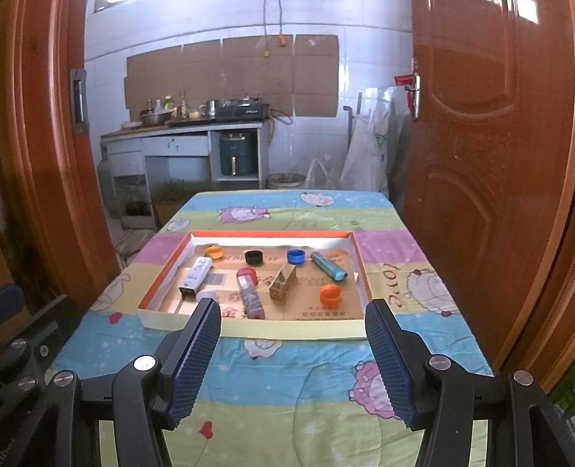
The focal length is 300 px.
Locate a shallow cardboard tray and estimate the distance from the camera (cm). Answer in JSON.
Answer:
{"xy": [301, 329], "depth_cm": 32.7}

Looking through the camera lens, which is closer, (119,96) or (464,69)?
(464,69)

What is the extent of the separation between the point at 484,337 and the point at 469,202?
0.37 meters

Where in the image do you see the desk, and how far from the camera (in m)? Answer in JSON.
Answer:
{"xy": [301, 450], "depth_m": 0.210}

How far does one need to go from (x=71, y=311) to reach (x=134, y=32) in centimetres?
276.5

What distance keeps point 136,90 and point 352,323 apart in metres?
2.60

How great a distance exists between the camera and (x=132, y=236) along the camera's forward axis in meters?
1.43

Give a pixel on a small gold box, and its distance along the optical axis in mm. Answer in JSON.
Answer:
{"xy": [283, 282], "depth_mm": 411}

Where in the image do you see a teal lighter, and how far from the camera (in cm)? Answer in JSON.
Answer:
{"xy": [326, 265], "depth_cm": 45.0}

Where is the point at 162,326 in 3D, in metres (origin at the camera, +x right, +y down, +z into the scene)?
(-0.159, 0.120, 0.343)

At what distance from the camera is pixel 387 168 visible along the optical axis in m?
1.65

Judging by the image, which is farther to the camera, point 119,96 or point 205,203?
point 119,96

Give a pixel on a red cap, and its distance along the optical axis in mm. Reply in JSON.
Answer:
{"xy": [246, 272], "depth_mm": 434}

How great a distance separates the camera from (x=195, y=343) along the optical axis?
90 millimetres

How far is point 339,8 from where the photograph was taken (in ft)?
5.78

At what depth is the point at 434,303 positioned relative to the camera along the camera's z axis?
1.257 feet

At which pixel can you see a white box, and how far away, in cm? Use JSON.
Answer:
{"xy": [195, 277], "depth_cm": 42.8}

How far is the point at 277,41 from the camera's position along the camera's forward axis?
6.264ft

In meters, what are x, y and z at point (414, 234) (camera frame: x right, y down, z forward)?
(0.517, 0.006, 1.136)

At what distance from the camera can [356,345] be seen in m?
0.32

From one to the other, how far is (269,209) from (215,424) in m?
0.52

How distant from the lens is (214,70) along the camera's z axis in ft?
6.63

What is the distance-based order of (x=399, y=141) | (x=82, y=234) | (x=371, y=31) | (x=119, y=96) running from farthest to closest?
(x=119, y=96)
(x=371, y=31)
(x=399, y=141)
(x=82, y=234)
